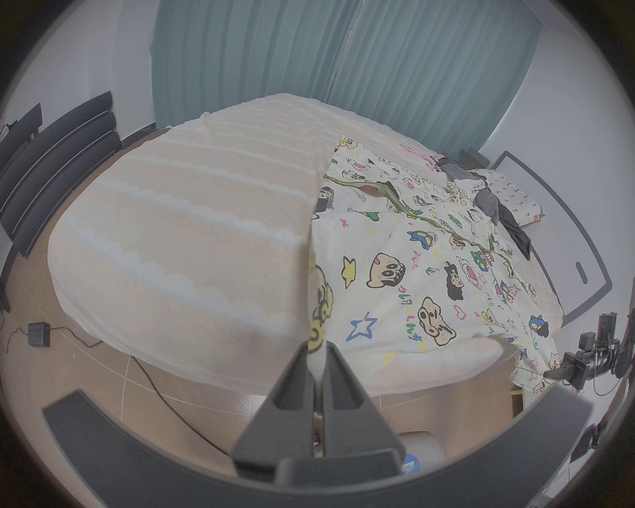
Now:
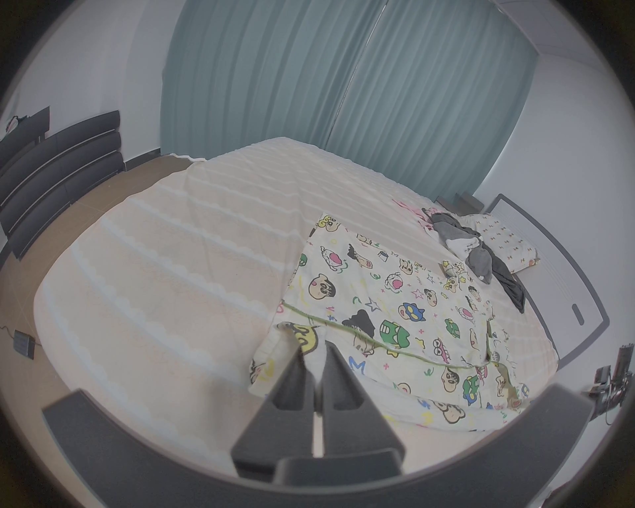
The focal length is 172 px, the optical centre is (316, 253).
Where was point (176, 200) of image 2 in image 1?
[200, 134]
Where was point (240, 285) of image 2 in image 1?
[280, 180]
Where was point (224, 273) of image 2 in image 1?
[262, 172]
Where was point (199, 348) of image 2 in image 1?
[249, 220]
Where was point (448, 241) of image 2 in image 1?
[456, 181]
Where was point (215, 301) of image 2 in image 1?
[259, 189]
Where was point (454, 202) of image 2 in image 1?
[460, 158]
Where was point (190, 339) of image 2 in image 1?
[238, 214]
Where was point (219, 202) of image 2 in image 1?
[242, 133]
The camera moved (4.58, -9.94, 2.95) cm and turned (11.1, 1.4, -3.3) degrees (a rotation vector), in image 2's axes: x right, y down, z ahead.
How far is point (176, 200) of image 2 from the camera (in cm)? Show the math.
Match in image 1: (200, 134)
Lens distortion: too large to triangulate
Estimated depth ≈ 27.8 cm
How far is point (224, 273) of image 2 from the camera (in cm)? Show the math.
Match in image 1: (262, 172)
Lens distortion: too large to triangulate
Estimated depth ≈ 21.0 cm
